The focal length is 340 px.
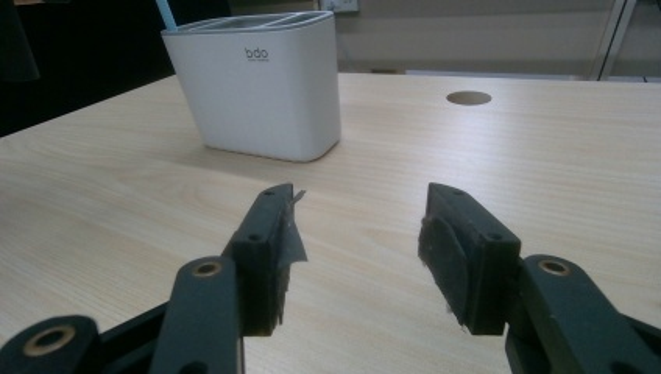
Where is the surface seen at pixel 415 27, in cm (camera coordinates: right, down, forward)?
(38.4, -71.6, 149.7)

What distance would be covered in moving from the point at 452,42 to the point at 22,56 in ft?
4.996

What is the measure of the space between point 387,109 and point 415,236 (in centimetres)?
21.2

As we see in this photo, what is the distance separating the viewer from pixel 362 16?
1.581m

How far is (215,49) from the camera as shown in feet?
0.873

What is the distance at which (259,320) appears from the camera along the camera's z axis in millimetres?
77

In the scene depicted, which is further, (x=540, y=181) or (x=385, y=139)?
(x=385, y=139)

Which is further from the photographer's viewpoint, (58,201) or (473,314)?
(58,201)

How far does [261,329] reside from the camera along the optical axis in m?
0.077

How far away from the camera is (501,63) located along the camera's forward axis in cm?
141.1

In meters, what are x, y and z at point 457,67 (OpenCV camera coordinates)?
(0.576, -0.541, 1.511)

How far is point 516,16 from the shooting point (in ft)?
4.230

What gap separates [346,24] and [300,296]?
1.696 m

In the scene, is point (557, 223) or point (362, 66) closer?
point (557, 223)

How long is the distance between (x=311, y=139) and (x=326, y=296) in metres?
0.147

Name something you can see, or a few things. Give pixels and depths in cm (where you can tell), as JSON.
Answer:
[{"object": "white holder box", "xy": [256, 88], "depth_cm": 27.0}, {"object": "toothbrush", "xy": [164, 13]}]

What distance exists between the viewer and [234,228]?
23.4 centimetres

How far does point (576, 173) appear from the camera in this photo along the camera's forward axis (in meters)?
0.245
